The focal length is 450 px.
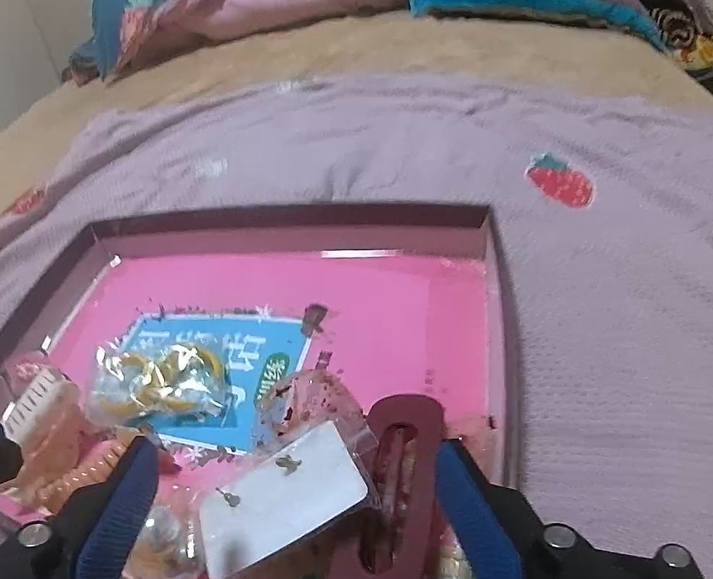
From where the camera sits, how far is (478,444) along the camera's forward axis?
161 millimetres

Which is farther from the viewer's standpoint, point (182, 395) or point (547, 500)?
point (182, 395)

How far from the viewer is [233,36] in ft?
3.440

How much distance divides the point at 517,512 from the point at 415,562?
61mm

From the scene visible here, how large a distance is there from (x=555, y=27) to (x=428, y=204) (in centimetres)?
86.6

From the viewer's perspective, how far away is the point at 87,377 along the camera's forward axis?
237 millimetres

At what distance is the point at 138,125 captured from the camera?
530 millimetres

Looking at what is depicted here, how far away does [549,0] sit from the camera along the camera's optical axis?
79.1cm

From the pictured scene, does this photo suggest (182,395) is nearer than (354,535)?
No

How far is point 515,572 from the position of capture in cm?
6.6

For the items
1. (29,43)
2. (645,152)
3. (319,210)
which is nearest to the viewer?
(319,210)

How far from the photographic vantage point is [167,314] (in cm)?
26.9

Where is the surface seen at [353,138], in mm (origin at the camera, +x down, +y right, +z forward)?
(-145, 0, 412)

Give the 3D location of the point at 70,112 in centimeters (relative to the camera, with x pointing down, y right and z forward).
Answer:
(-48.5, -71.5, 91.6)

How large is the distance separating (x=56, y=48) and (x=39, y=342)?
2.837 metres

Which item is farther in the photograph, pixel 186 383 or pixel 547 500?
pixel 186 383

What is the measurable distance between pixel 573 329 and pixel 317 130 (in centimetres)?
31.9

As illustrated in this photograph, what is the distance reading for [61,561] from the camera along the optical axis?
0.058m

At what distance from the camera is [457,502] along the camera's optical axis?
0.098m

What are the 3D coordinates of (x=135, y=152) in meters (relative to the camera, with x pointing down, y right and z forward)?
(-0.174, -0.264, 0.480)

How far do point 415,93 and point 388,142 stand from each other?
5.30 inches

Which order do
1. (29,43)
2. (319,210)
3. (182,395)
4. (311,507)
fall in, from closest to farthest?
(311,507), (182,395), (319,210), (29,43)

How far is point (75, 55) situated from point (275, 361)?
1.564m
